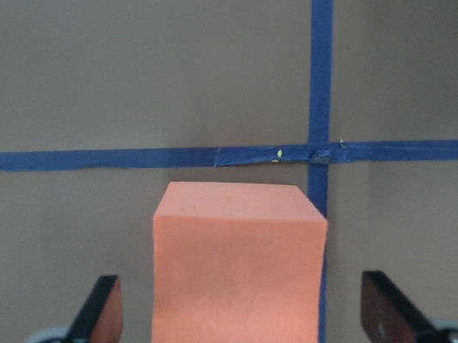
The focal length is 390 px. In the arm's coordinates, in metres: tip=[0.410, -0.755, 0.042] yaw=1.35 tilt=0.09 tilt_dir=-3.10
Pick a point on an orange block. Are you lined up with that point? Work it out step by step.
Orange block: pixel (240, 245)
Spot straight below the gripper: (238, 282)
Gap right in the image ≈ 0.000 m
Gap up in the image ≈ 0.022 m
Image right, in the arm's axes = (cos(yaw), sin(yaw)) = (cos(1.35), sin(1.35)) = (0.219, 0.976)
Image up, in the arm's axes = (-sin(yaw), cos(yaw)) = (-0.976, 0.219)
Move = gap right × image right + gap up × image up = 0.000 × (0.219, 0.976) + 0.022 × (-0.976, 0.219) = (-0.021, 0.005) m
New position = tip + move = (0.410, -0.755) + (-0.021, 0.005) = (0.389, -0.750) m
Length of the move = √((-0.021)² + 0.005²) = 0.022 m
Lined up (within 0.02 m)? 0.022 ≥ 0.02, so no
